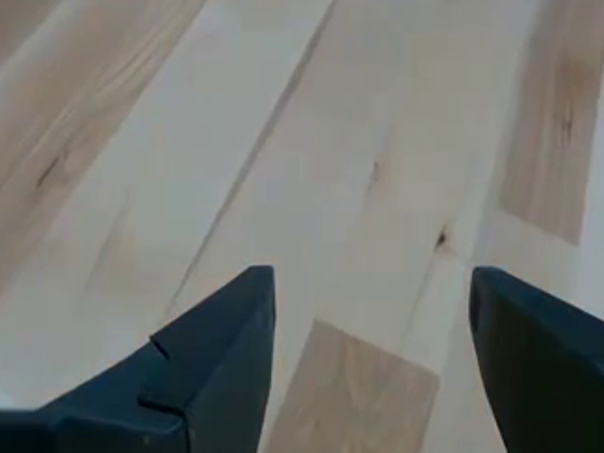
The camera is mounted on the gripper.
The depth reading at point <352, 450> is 184mm.
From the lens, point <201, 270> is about 193mm away.
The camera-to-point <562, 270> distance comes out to 232mm.
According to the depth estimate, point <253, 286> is 95mm from the camera.
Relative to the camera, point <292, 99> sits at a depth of 229mm.
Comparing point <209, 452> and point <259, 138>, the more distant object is point <259, 138>.
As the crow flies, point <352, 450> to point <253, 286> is 108mm.
